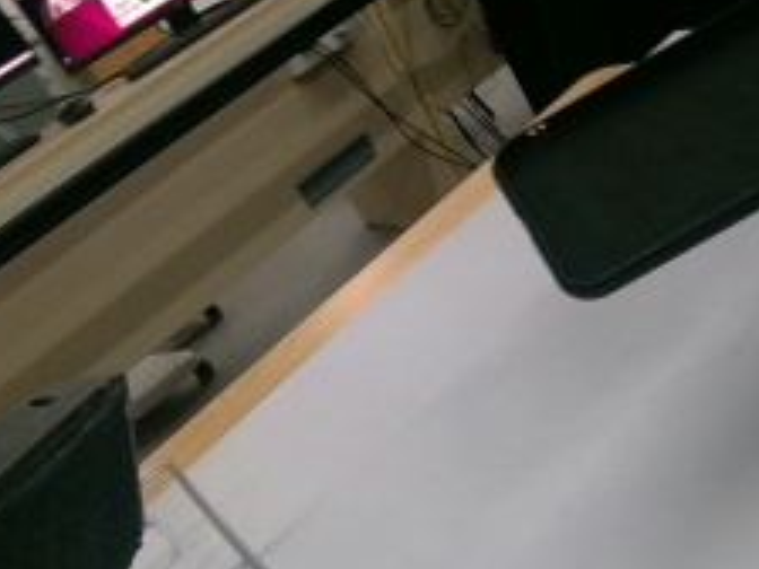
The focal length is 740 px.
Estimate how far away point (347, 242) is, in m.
2.297
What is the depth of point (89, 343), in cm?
144.6
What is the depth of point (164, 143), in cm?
111.0
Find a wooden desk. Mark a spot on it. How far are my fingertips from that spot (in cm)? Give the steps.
Where the fingertips would meet: at (464, 402), depth ≈ 11.4 cm
Wooden desk: at (103, 272), depth ≈ 142.5 cm
Forward = object depth - fingertip depth = 142.5 - 11.4 = 131.1 cm
Right of the fingertips ≈ -59.0 cm
Down from the fingertips ≈ -16.6 cm
Total distance = √(forward² + right² + down²) = √(131.1² + (-59.0)² + (-16.6)²) = 144.7 cm
